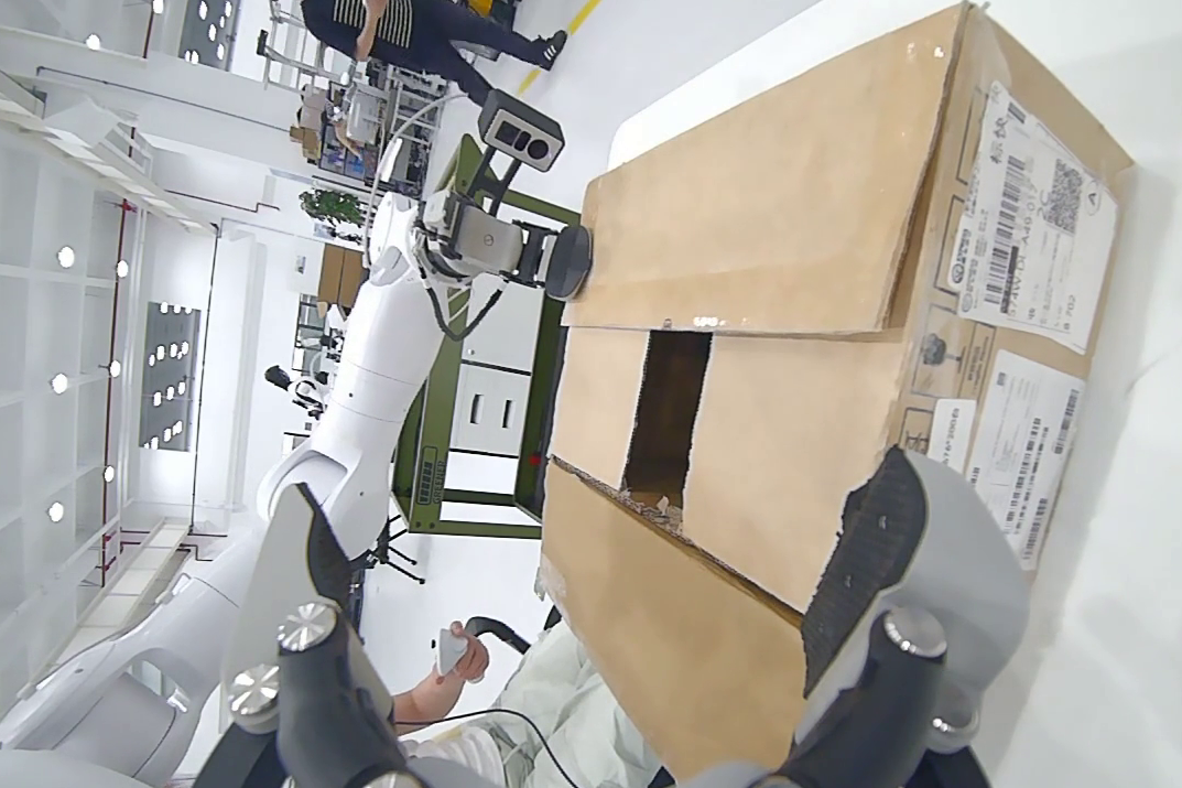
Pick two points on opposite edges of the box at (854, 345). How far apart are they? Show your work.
Physical span ≈ 44.6 cm
Edge pixels: (546, 574), (1119, 149)
Span in pixels = √((1119 - 546)² + (574 - 149)²) = 713 px
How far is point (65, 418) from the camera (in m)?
5.343
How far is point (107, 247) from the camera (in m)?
5.669
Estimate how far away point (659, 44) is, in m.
1.886
